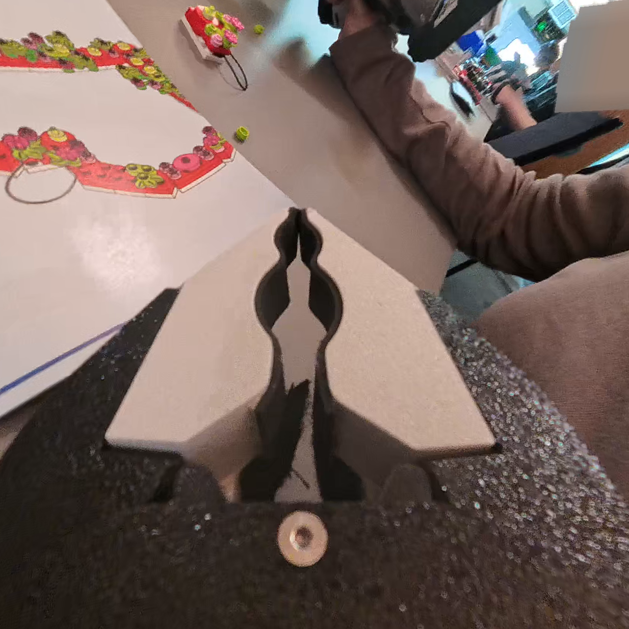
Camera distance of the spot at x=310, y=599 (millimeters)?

50 millimeters

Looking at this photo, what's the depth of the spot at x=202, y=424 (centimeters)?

6.9 centimeters

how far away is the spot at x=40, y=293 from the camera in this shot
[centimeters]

11.6 centimeters

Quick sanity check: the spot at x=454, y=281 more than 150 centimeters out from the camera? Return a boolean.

true

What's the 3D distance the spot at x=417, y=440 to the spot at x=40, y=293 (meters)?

0.110 meters

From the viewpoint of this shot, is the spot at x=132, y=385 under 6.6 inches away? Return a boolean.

true

